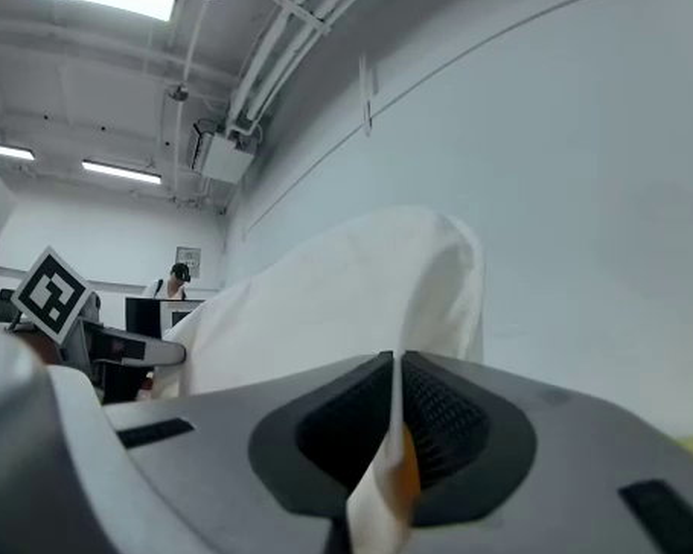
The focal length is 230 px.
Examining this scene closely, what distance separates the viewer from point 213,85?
2064 mm

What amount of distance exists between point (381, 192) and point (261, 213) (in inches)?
78.31

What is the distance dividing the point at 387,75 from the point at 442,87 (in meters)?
0.466

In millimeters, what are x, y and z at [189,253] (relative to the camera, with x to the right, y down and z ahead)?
(-3331, -413, 4640)

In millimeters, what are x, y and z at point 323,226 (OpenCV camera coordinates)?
(-147, -313, 1430)

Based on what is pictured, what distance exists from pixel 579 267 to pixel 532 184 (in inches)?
10.72

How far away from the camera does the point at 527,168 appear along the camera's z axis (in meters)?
0.493

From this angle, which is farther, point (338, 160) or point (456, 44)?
point (338, 160)

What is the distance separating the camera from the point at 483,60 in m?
0.546

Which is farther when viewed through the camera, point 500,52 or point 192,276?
point 192,276

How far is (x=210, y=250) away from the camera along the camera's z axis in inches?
193.51

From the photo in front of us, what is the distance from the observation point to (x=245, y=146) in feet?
8.133

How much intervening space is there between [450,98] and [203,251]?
17.767 feet

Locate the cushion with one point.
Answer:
(352, 305)

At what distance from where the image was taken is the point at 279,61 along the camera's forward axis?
4.002ft

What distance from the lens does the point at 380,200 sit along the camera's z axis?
1019 mm

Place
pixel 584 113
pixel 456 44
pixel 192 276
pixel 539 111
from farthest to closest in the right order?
pixel 192 276 → pixel 456 44 → pixel 539 111 → pixel 584 113

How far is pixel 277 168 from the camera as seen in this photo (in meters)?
2.243
